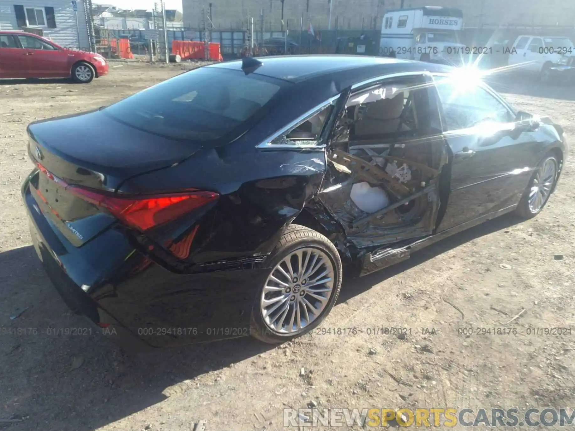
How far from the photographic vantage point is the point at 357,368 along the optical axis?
2735mm

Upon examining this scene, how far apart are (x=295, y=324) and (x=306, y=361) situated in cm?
26

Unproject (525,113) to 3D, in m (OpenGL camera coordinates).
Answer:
(2.33, 1.00, -4.40)

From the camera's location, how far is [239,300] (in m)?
2.52

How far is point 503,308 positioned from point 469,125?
1.56 metres

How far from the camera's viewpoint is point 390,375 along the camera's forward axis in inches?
106

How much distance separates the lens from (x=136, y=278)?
7.20ft

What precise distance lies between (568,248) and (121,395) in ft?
13.5

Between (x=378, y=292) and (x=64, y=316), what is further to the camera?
(x=378, y=292)

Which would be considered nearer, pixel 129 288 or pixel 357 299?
pixel 129 288

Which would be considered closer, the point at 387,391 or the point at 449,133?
the point at 387,391

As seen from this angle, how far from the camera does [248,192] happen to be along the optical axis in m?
2.42

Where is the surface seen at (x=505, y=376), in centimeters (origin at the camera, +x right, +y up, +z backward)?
(131, -97, -271)

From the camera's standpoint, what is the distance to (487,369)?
2.76m

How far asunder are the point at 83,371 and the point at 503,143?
3.79 m

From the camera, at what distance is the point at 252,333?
2718 millimetres

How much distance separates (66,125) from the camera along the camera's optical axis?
9.43 feet

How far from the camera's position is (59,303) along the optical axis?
313cm

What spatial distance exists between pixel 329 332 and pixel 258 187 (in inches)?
47.4

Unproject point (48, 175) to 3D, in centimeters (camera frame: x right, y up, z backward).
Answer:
(-137, 23, -261)

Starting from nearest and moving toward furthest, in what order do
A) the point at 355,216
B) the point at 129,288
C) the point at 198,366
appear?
the point at 129,288 < the point at 198,366 < the point at 355,216

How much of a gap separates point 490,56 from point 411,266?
91.0 feet

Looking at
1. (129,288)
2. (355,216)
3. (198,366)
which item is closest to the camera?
(129,288)
